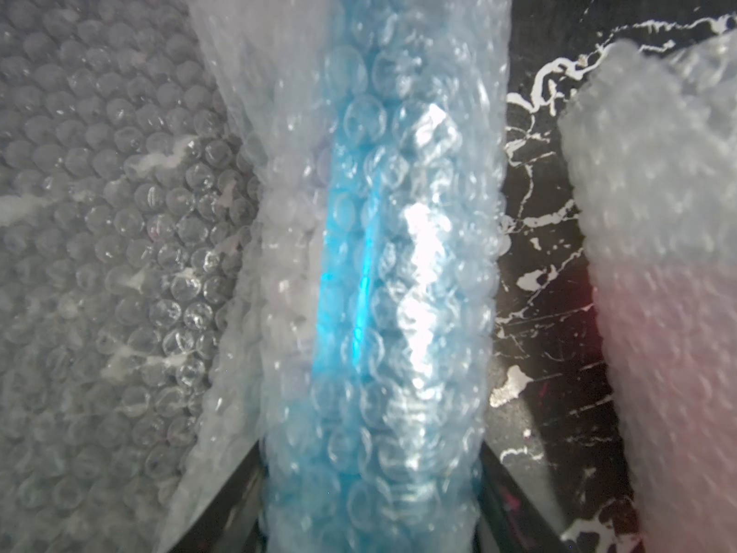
In this image, the depth of the spot at pixel (x=231, y=236) is roughly 0.116 meters.
Between the spot at pixel (x=515, y=349) and the spot at pixel (x=40, y=500), the distance is 0.176 meters.
The spot at pixel (x=134, y=377) lies at a distance from the spot at pixel (x=580, y=379) of about 0.172 meters.
Looking through the camera, the spot at pixel (x=134, y=377) is about 0.110 meters away.
The photo places the spot at pixel (x=116, y=79) at a depth of 0.113 meters.
The Euclidean distance from the spot at pixel (x=116, y=79) to the spot at pixel (x=579, y=251) measures 0.194 meters.
